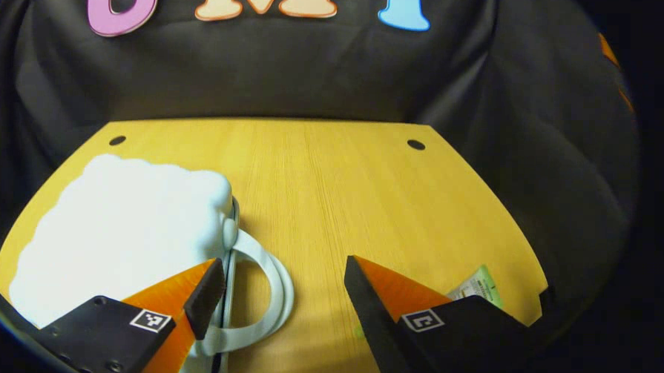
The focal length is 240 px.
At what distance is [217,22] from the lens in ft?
1.23

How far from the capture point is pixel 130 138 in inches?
17.09

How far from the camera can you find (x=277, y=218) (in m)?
0.35

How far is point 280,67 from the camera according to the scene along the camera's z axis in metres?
0.50

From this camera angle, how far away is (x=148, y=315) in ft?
0.19

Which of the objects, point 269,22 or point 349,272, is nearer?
point 349,272

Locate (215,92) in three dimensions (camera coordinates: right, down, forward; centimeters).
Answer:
(-29.5, -27.8, 51.6)

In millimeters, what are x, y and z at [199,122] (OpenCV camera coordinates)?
(-347, -191, 538)

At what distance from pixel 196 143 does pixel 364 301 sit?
1.665 ft

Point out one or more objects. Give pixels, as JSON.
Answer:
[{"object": "yellow wooden table", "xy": [330, 192]}, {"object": "small white suitcase", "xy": [124, 239]}]

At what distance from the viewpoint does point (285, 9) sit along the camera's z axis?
1.269 ft

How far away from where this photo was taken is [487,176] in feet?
2.25

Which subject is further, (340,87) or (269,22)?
(340,87)

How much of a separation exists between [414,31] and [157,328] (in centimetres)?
70.6

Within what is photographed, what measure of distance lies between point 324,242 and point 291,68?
1.518 feet

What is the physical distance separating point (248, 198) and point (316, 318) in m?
0.23

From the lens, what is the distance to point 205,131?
0.51 metres

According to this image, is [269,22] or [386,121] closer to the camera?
[269,22]
